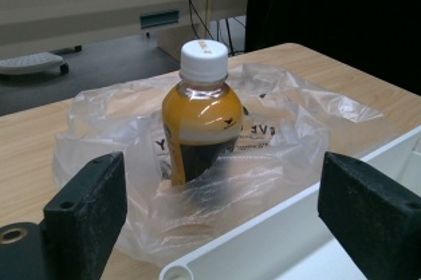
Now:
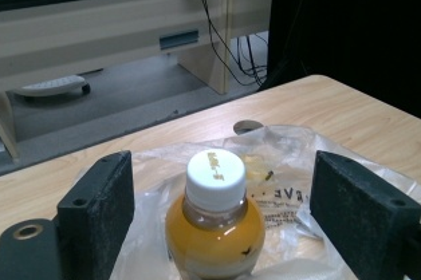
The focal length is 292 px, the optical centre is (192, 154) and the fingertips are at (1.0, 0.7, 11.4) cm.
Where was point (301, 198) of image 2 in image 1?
[273, 133]
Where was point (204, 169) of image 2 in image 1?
[196, 49]
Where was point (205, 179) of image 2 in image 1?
[197, 53]
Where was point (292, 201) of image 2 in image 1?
[266, 136]
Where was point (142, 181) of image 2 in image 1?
[135, 110]
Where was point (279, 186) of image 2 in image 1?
[255, 122]
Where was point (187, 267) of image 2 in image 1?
[180, 137]
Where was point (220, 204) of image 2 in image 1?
[209, 74]
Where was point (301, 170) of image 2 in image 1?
[274, 109]
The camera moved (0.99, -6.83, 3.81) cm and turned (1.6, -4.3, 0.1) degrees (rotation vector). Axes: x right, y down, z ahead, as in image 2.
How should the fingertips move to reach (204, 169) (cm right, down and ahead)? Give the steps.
Same point in image 1: (196, 49)
Lens distortion: small
With the camera's turn undone = (196, 49) rotated by (-1.6, 4.3, -0.1) degrees = (218, 58)
Shift in y = 58 − 169 = -111 px
Pixels from centre = 58 − 154 = -96 px
Depth = (focal length × move down − pixels from centre × move ahead) / shift = (292 × (-6.83) − (-96) × 3.81) / (-111) = (-1994.36 − (-365.76)) / (-111) = -1628.6 / (-111) = 14.7 cm
Right of the camera = (x − centre x) × depth / focal length = (204 − 192) × 14.7 / 292 = 0.6 cm
Down from the camera = (y − centre y) × depth / focal length = (169 − 154) × 14.7 / 292 = 0.8 cm
From the fingertips = (right, down, depth) − fingertips = (0.6, 0.8, 14.7) − (1.0, 0.7, 11.4) = (-0.4, 0.1, 3.3) cm
If I closed now, would that point be between the fingertips? no
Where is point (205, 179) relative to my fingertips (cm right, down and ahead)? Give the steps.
Same point in image 1: (197, 53)
Lens distortion: small
With the camera's turn undone = (197, 53) rotated by (-1.6, 4.3, -0.1) degrees = (219, 62)
Shift in y = 62 − 179 = -117 px
Pixels from centre = 62 − 154 = -92 px
Depth = (focal length × move down − pixels from centre × move ahead) / shift = (292 × (-6.83) − (-92) × 3.81) / (-117) = (-1994.36 − (-350.52)) / (-117) = -1643.84 / (-117) = 14.0 cm
Right of the camera = (x − centre x) × depth / focal length = (205 − 192) × 14.0 / 292 = 0.6 cm
Down from the camera = (y − centre y) × depth / focal length = (179 − 154) × 14.0 / 292 = 1.2 cm
From the fingertips = (right, down, depth) − fingertips = (0.6, 1.2, 14.0) − (1.0, 0.7, 11.4) = (-0.4, 0.5, 2.6) cm
If I closed now, would that point be between the fingertips? no
